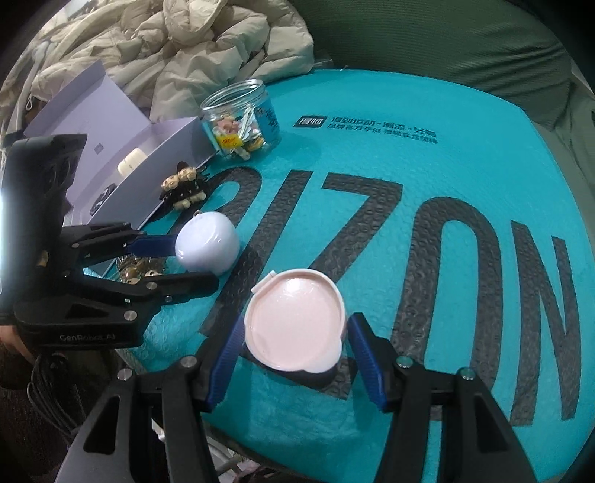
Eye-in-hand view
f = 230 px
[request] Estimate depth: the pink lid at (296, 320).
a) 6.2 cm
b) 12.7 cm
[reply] b
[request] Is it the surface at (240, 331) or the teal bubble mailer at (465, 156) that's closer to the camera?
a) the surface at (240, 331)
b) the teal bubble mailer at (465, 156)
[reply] a
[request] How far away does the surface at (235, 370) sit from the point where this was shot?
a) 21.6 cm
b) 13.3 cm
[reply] b
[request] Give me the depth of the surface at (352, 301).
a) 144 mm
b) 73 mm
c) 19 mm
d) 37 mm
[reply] a
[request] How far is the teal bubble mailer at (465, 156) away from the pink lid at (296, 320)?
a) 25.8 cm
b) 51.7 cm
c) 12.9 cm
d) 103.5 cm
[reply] a
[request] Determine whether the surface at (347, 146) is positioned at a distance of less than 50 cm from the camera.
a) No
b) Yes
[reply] b
